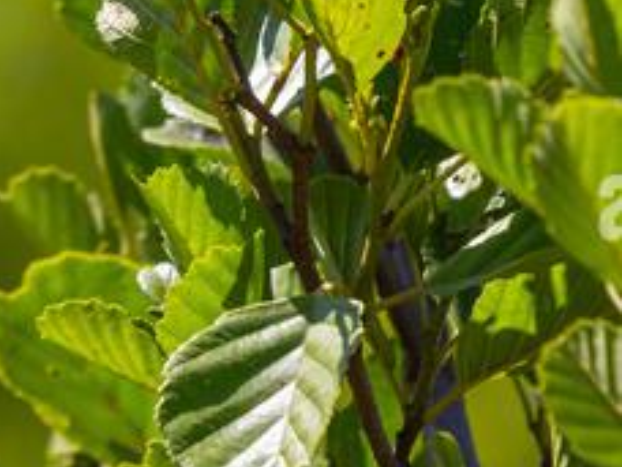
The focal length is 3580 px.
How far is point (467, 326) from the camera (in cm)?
52.7
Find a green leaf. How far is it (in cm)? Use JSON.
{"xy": [61, 367], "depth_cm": 59.8}
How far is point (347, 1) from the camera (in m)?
0.505
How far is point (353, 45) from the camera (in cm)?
51.2
